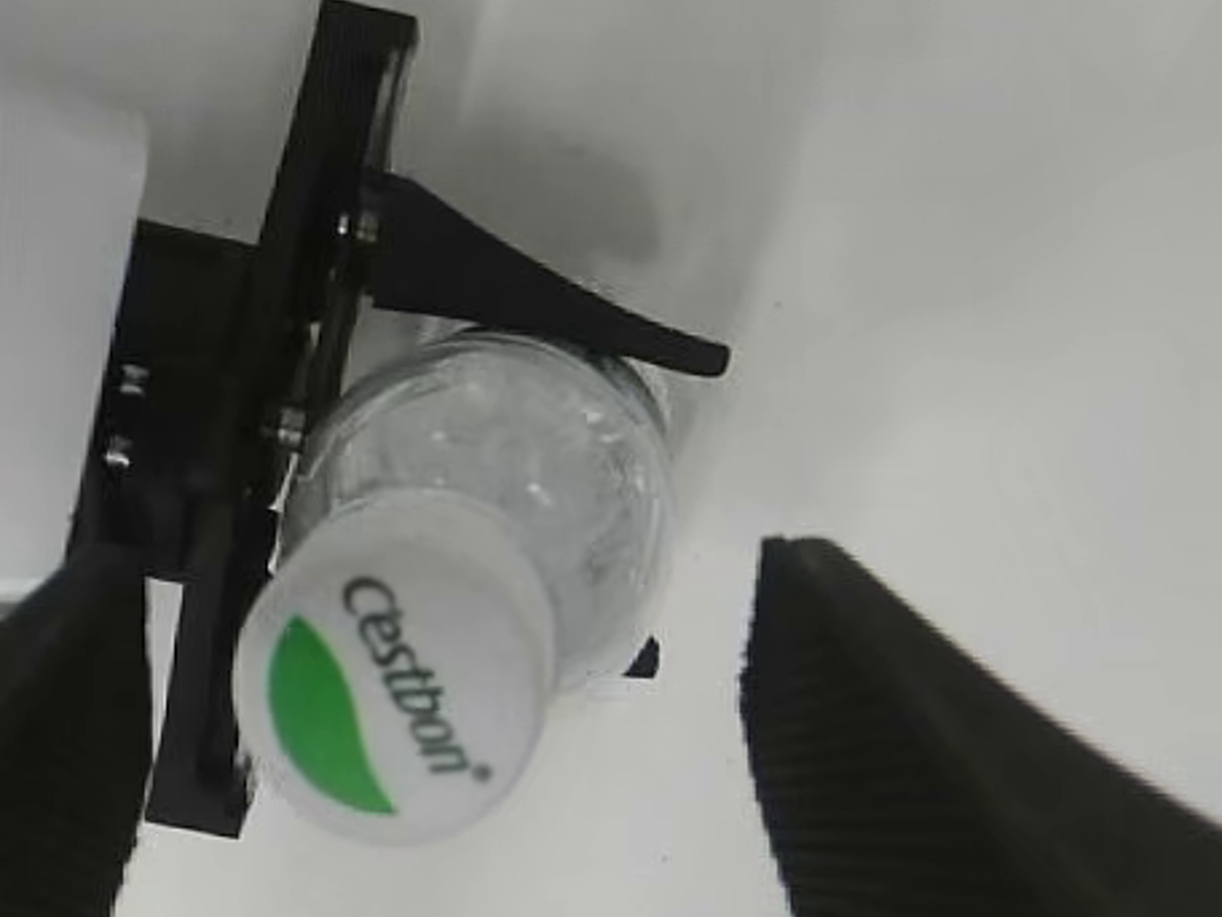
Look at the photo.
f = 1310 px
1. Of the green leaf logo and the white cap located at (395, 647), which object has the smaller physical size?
The green leaf logo
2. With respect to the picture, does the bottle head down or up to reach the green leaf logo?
Down
